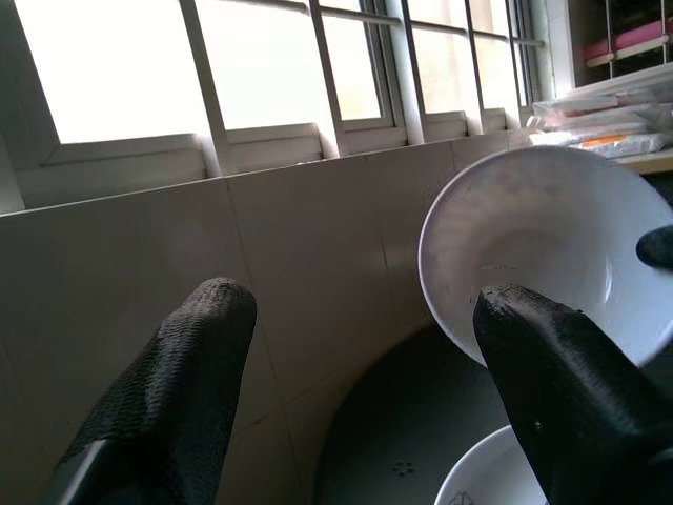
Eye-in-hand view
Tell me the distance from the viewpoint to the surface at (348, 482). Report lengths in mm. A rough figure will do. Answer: ~335mm
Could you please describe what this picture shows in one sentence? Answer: Black gripper fingers are holding a white bowl near a tiled wall below a row of windows, with another white bowl resting on a dark round surface beneath it.
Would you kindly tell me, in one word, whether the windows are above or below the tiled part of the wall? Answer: Above
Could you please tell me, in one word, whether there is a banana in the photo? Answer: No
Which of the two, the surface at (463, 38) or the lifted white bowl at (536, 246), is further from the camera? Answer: The surface at (463, 38)
